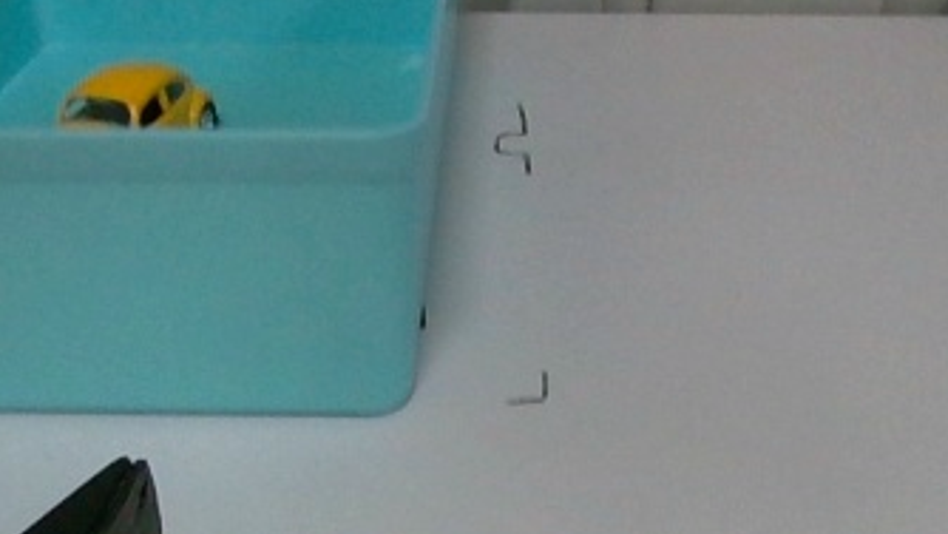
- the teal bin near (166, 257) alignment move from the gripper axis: 10 cm to the left / 10 cm down
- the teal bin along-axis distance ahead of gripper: 20 cm
